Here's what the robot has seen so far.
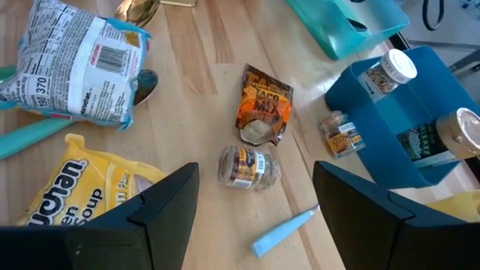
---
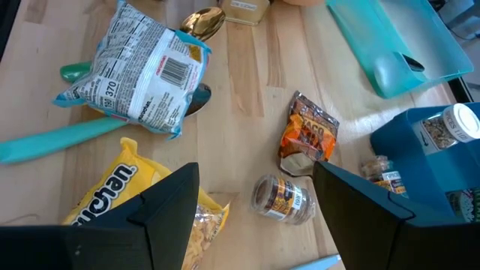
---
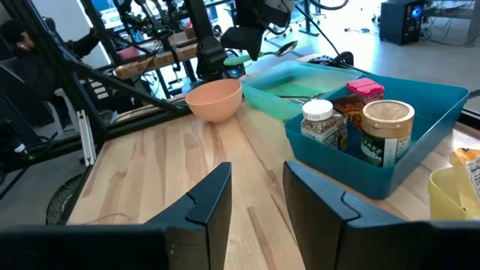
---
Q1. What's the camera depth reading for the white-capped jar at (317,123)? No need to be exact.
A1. 36 cm.

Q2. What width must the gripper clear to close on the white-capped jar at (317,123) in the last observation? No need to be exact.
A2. 5 cm.

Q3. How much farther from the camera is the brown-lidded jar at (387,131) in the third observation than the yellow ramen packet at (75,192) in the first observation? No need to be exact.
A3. 12 cm.

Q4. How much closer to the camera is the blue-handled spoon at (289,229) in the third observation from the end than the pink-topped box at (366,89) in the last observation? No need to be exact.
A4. 17 cm.

